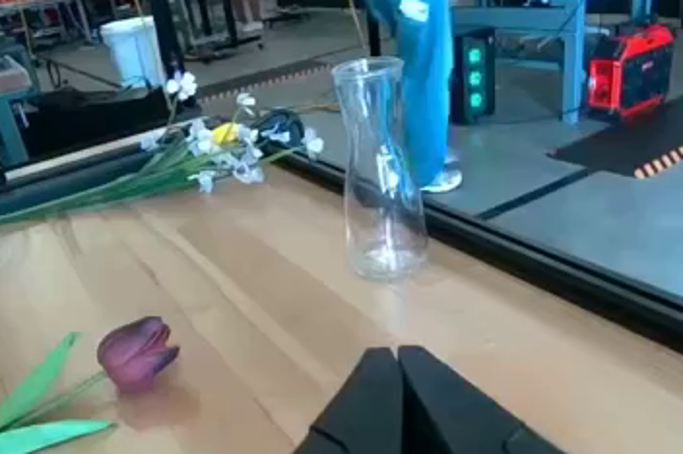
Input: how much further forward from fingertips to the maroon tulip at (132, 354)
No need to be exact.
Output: 23 centimeters
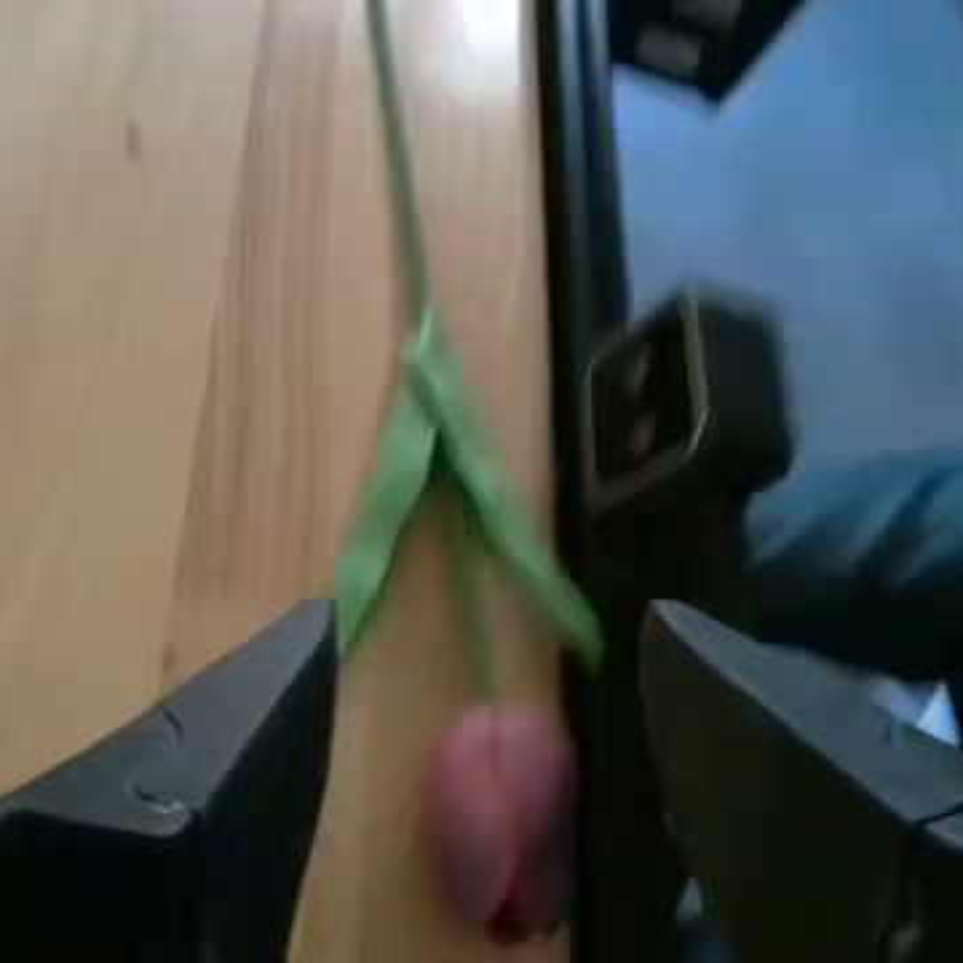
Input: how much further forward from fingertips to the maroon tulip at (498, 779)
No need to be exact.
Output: 5 centimeters
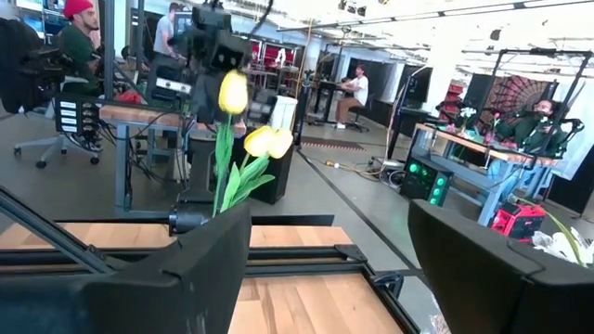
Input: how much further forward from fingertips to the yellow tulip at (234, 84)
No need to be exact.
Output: 33 centimeters
